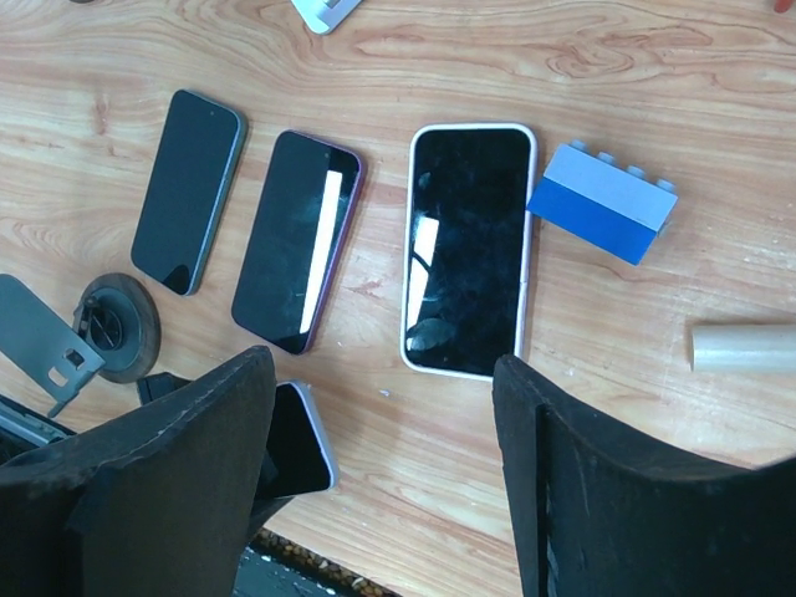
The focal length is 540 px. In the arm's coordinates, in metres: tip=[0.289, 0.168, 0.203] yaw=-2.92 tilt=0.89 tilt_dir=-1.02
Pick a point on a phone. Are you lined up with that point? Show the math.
Phone: at (472, 164)
Where the gripper would land if lowered straight down: (507, 310)
Offset right in the image ≈ -0.021 m
Offset up in the image ≈ 0.086 m
Image right, in the arm's axes = (cos(yaw), sin(yaw)) = (cos(-2.92), sin(-2.92)) = (-0.976, -0.220)
Image up, in the arm's axes = (-sin(yaw), cos(yaw)) = (0.220, -0.976)
Move = offset right × image right + offset up × image up = -0.021 × (-0.976, -0.220) + 0.086 × (0.220, -0.976) = (0.039, -0.079) m
Target = tip + move = (0.289, 0.168) + (0.039, -0.079) = (0.328, 0.089) m
Distance to move = √(0.039² + (-0.079)²) = 0.088 m
Lined up (within 0.02 m)? 0.088 ≥ 0.02, so no
